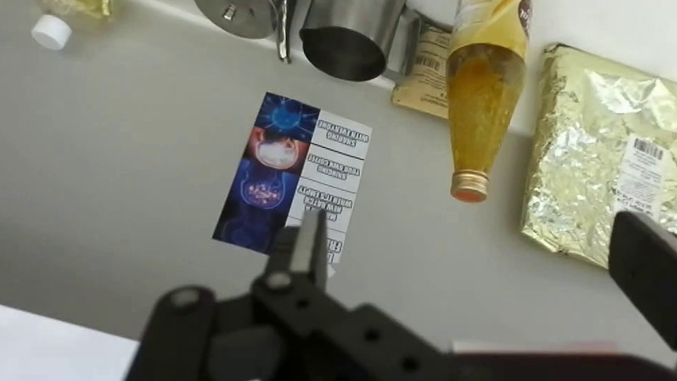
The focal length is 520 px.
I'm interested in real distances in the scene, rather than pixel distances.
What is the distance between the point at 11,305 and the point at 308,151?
0.993ft

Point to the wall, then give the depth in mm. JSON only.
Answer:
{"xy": [114, 165], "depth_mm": 516}

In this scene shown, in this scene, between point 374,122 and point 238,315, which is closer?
point 238,315

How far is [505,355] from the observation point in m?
0.096

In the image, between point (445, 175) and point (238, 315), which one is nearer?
point (238, 315)

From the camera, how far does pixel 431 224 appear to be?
583mm

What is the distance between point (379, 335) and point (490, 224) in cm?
54.2

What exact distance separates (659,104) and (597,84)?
0.084 meters

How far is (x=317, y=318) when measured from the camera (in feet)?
0.339

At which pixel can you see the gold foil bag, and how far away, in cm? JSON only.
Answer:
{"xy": [587, 143], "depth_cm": 59.0}

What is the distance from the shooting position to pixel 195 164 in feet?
1.750

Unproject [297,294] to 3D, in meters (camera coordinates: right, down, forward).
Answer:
(-0.009, 0.022, 0.113)

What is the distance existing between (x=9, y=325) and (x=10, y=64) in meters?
0.348

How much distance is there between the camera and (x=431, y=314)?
0.553 meters

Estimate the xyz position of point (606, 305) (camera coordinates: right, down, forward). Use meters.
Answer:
(0.319, 0.138, 0.602)

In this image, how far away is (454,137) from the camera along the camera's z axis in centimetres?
46.4

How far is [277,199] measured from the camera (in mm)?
544

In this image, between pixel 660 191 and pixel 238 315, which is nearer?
pixel 238 315

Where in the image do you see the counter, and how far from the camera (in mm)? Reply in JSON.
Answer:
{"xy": [621, 10], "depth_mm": 542}

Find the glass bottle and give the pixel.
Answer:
[488,72]

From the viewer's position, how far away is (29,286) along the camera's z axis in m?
0.469
